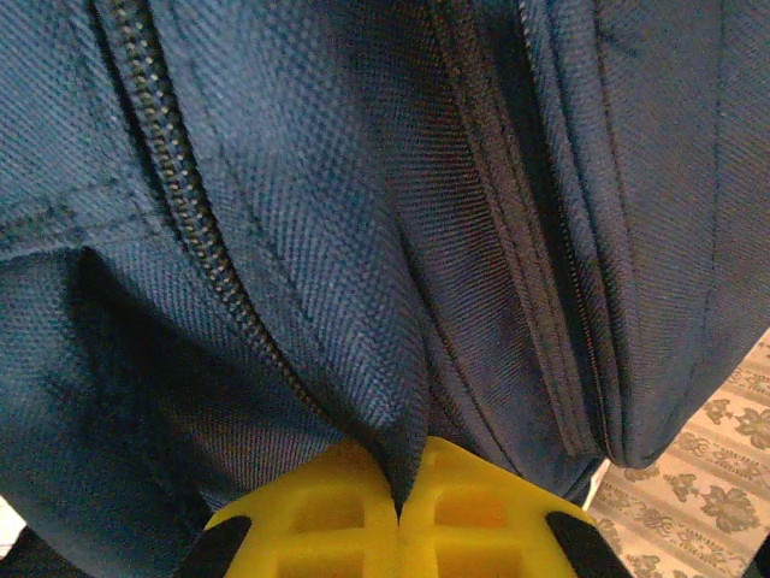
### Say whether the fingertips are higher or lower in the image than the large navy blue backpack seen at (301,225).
lower

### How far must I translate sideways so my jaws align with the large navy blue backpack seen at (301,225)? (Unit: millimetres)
left: 13

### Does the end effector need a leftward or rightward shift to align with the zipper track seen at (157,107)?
left

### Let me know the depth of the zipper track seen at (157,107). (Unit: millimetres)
56

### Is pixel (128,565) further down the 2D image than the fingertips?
yes

